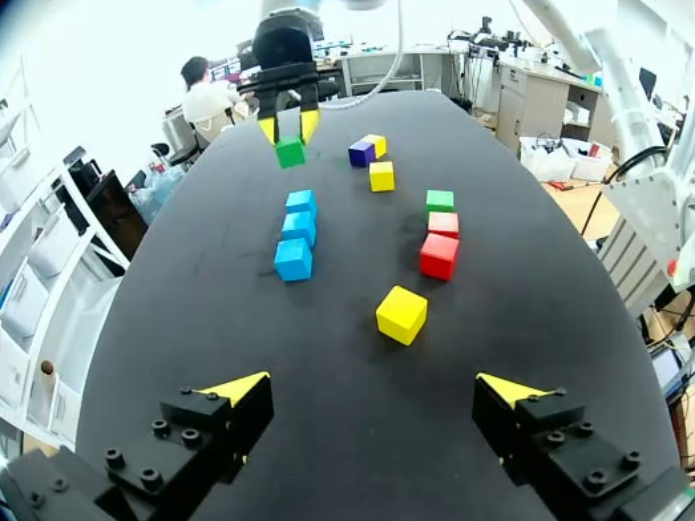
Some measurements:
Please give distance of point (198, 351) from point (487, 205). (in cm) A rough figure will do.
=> 38
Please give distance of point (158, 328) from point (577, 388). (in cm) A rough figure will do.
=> 44
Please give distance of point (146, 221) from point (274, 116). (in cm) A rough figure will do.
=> 196
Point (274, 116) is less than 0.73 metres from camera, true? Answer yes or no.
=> Yes
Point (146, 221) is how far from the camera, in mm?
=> 1668
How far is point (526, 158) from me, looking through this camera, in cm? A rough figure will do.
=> 159
